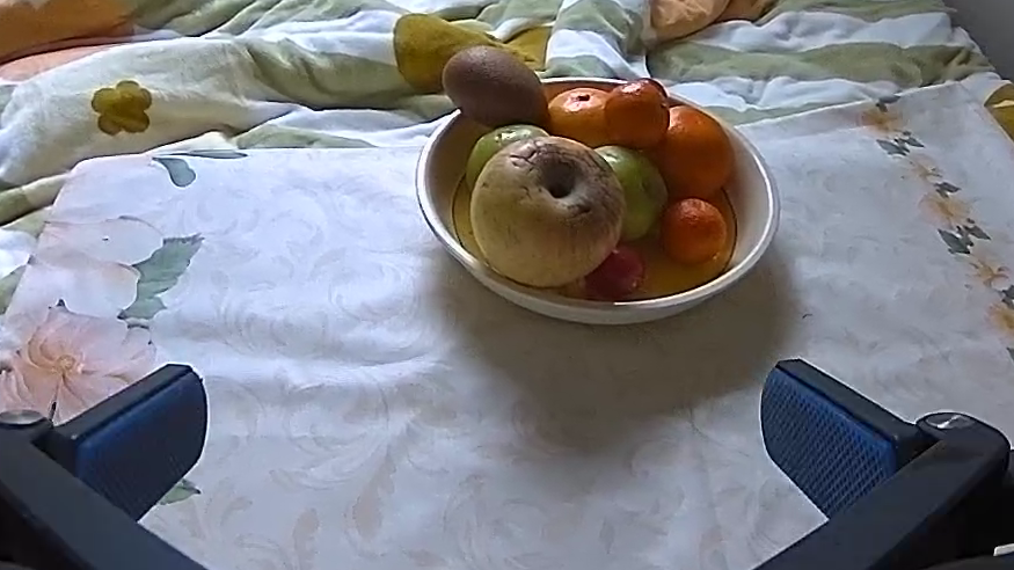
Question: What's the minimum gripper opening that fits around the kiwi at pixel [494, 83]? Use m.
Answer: 0.056 m

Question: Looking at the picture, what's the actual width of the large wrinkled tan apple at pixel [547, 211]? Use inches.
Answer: 2.8 in

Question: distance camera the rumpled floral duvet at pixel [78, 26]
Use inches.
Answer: 37.3 in

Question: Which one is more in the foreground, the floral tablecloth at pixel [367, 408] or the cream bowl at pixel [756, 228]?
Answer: the floral tablecloth

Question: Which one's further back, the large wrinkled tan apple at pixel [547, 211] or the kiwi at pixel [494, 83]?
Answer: the kiwi

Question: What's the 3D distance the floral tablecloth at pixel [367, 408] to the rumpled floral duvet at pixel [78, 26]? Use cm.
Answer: 76.2 cm

